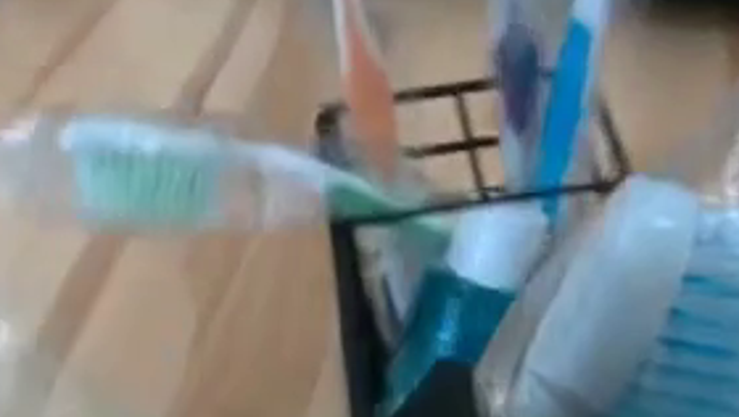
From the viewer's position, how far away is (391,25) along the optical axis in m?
0.406

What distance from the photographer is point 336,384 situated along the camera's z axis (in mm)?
289

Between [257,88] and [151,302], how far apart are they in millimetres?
115

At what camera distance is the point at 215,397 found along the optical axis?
0.291 m

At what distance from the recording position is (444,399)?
9.0 centimetres

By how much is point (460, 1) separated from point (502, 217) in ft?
0.730

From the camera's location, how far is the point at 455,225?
0.728ft

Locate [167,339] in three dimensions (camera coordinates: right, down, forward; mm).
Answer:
(-72, 47, 309)

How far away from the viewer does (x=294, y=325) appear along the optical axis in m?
0.306

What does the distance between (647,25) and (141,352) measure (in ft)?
0.858

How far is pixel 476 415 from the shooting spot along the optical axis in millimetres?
86

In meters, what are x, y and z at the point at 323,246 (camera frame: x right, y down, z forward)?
(-0.017, 0.015, 0.328)

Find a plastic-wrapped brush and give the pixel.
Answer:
(679,336)

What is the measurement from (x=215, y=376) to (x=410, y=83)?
157mm

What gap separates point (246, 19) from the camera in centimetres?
41.9
